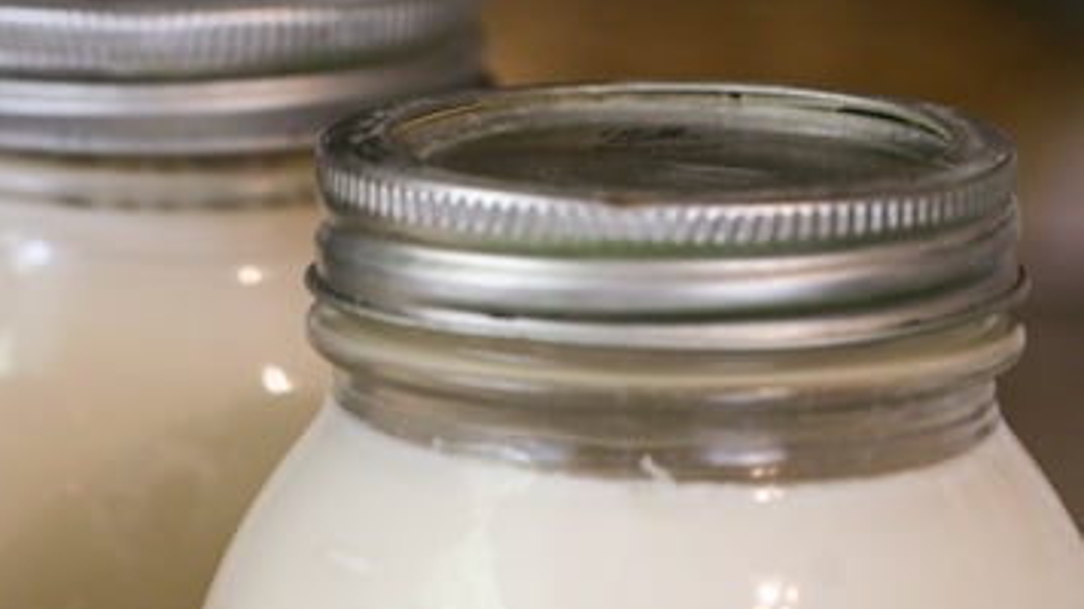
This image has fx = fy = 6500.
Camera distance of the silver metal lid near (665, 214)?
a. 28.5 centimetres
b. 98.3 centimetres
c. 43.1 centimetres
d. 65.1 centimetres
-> d
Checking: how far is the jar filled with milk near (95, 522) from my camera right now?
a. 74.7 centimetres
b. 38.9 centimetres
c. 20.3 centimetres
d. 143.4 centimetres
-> a
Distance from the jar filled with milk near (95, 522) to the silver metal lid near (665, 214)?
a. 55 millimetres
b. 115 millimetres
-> b
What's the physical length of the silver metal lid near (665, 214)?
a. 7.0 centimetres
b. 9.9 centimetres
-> a
